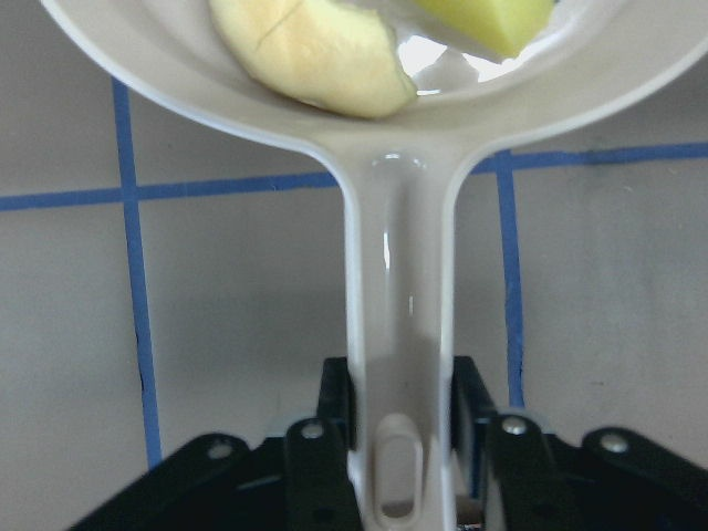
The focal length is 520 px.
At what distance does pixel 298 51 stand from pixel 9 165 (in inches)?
10.14

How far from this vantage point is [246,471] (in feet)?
0.342

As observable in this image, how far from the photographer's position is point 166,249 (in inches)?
13.03

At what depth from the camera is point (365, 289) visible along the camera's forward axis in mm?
144

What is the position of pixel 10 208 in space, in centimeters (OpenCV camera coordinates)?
(-22.8, -3.6, 33.3)

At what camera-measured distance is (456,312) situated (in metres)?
0.327

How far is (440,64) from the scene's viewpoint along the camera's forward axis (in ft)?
0.617

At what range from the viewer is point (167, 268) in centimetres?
33.1

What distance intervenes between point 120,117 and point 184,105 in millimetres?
220

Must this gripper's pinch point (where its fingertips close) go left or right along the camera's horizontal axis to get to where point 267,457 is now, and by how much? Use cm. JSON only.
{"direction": "left", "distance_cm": 3.1}

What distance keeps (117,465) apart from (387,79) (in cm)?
30.3

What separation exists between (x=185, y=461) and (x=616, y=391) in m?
0.301

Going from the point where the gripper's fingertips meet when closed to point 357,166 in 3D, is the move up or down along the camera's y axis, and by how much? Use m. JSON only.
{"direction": "up", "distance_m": 0.066}

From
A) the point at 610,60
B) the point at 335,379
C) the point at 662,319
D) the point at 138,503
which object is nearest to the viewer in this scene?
the point at 138,503

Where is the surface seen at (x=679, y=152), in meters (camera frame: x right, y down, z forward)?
(0.196, -0.069, 0.319)

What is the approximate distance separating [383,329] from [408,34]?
10.9cm

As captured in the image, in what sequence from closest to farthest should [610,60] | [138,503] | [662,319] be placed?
1. [138,503]
2. [610,60]
3. [662,319]

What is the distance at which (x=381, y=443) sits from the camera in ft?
0.482

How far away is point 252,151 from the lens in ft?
1.073

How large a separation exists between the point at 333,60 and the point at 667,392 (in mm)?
292

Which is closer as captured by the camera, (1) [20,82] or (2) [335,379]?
(2) [335,379]

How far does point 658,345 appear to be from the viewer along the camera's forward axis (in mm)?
324

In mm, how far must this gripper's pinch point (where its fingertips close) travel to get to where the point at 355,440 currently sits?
22

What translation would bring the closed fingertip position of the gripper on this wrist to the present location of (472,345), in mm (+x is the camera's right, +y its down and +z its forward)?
(58, 13, 168)

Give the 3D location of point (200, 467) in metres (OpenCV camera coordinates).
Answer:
(-0.031, 0.039, 0.099)

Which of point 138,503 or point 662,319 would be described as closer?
point 138,503

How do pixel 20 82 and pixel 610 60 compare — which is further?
pixel 20 82
